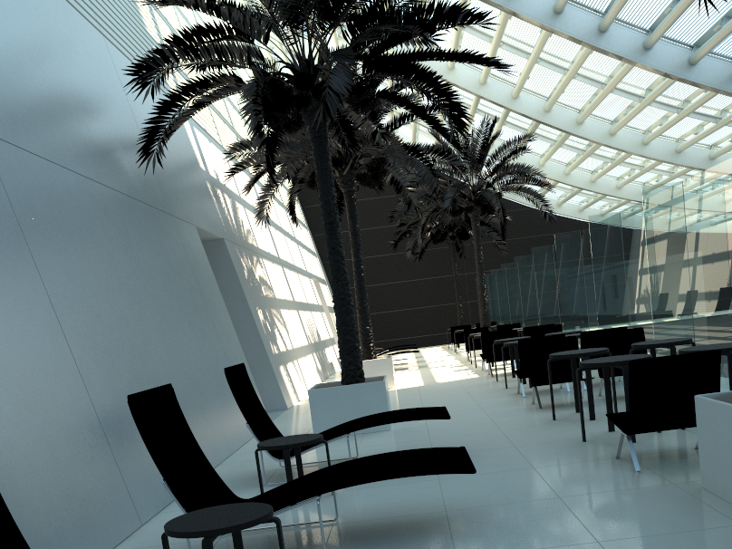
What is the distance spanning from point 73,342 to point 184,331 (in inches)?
129

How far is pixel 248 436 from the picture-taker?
10795 millimetres

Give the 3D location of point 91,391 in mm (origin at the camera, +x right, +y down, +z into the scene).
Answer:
(-2206, 944, 6384)

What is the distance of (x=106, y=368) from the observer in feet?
22.6

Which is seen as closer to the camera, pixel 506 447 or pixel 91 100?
pixel 506 447

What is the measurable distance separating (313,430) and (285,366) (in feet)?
19.8

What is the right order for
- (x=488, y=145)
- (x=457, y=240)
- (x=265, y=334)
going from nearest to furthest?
(x=265, y=334)
(x=488, y=145)
(x=457, y=240)

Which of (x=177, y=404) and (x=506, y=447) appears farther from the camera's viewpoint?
(x=506, y=447)

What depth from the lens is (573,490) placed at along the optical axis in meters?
5.57

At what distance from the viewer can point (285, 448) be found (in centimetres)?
628

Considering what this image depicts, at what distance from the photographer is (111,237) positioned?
27.9 feet

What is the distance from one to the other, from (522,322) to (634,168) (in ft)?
25.2

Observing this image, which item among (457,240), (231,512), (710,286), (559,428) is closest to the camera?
(231,512)

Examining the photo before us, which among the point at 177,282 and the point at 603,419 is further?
the point at 177,282

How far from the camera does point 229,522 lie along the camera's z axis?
3.81m

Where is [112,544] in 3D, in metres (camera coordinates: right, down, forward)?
(-1.86, 1.96, 5.62)

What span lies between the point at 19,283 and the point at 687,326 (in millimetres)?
7650

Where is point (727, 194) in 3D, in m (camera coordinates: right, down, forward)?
(3.90, -0.86, 8.64)

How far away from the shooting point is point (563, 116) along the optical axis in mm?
22639

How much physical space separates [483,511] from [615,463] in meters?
1.60

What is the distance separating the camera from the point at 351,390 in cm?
1002

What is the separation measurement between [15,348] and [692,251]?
7.71 meters

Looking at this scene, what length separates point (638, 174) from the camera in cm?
2601
